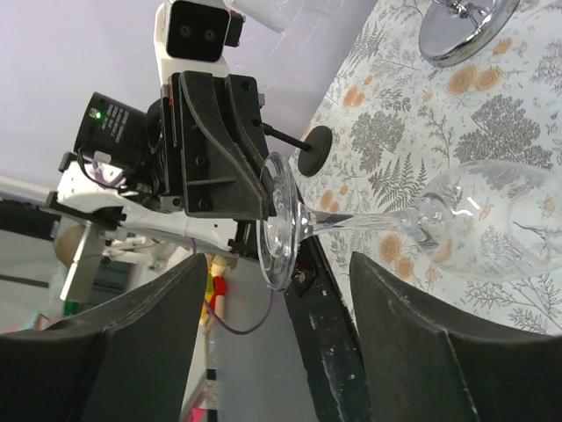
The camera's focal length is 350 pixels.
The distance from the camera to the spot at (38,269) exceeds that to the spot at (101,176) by 2458 mm.
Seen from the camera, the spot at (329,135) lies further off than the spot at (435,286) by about 327 mm.
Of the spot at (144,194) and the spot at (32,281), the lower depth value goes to the spot at (144,194).
